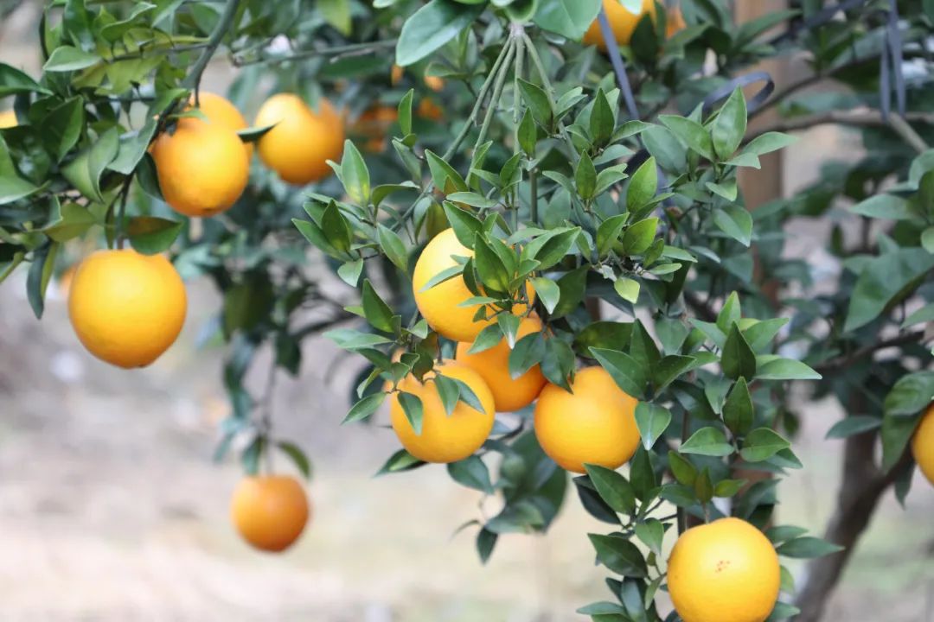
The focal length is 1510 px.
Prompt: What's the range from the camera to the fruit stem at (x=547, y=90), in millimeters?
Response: Roughly 886 millimeters from the viewpoint.

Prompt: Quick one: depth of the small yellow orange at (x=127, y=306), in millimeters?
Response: I'd estimate 1012 millimeters.

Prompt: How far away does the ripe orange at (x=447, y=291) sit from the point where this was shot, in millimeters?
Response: Maybe 878 millimeters.

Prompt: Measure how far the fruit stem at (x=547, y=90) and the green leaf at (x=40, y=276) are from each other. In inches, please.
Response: That's roughly 14.7 inches.

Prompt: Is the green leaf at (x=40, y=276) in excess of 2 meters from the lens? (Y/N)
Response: N

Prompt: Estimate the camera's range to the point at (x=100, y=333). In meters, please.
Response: 1.013 meters.

